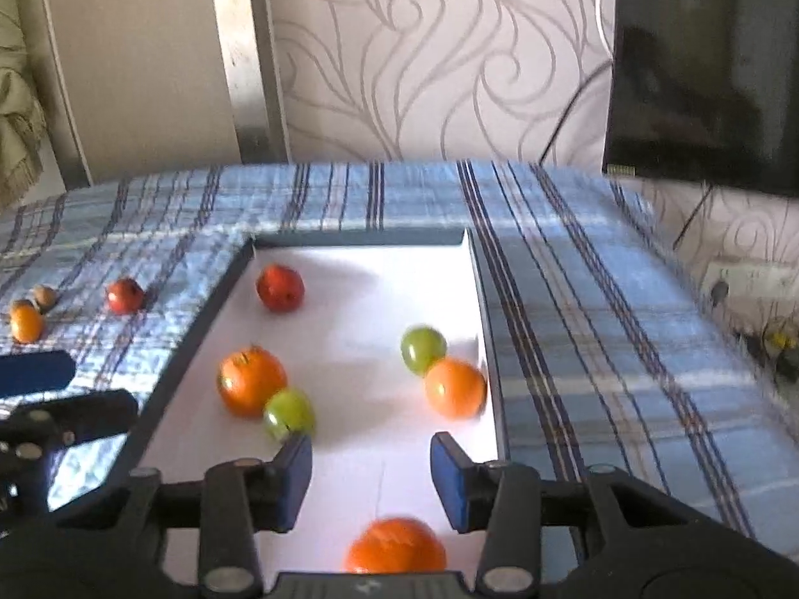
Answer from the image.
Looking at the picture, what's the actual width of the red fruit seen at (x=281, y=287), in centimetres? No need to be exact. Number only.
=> 4
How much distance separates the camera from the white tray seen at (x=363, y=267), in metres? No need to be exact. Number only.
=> 0.36
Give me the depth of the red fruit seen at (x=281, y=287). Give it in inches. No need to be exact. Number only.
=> 13
